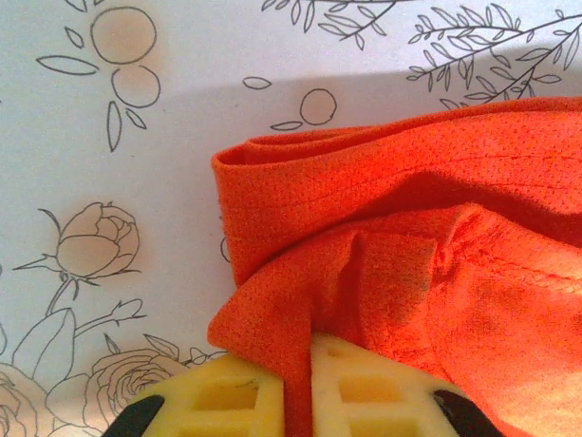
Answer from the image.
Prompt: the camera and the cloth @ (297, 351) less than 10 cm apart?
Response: Yes.

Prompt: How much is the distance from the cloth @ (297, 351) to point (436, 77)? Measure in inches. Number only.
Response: 2.7

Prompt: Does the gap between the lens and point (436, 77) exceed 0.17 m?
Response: No.

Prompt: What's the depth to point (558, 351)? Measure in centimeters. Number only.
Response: 8.8

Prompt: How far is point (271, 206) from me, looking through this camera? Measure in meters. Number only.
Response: 0.073

